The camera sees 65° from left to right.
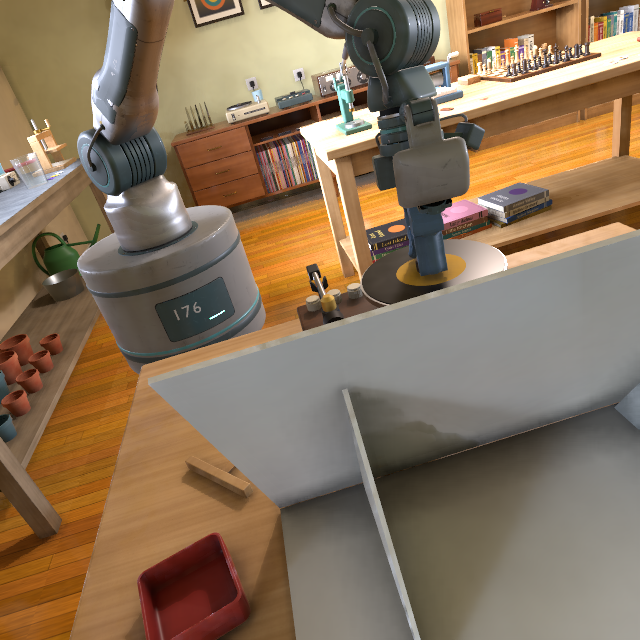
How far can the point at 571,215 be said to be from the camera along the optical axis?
2227 millimetres

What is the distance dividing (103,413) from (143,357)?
4.277 feet

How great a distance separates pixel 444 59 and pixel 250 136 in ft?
5.81

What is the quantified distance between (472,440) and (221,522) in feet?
0.82

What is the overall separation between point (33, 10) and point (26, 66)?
37.6 cm

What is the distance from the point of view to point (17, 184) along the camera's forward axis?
105.46 inches

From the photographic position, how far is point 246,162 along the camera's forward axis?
12.432ft

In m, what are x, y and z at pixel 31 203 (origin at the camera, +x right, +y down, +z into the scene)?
(-1.191, -0.481, 2.087)

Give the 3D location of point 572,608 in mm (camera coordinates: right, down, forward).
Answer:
(172, 197, 345)

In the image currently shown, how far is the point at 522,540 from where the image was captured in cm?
39.5

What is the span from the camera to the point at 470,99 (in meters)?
2.00

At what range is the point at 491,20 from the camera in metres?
3.81

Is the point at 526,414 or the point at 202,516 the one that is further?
the point at 202,516

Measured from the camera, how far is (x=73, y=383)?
2.48 metres

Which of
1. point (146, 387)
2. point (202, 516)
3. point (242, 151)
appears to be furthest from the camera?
point (242, 151)

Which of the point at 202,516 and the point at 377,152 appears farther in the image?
the point at 377,152

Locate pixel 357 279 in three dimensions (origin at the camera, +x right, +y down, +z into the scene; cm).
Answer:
(20.1, -21.7, 270.5)

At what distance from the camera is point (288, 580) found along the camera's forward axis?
0.42m

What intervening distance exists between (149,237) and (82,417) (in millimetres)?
1520

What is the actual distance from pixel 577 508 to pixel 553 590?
0.08 m

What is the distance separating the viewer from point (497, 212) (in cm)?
230.9

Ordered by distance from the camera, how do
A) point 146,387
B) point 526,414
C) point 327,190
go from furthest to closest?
point 327,190, point 146,387, point 526,414

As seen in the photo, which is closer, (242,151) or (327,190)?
(327,190)
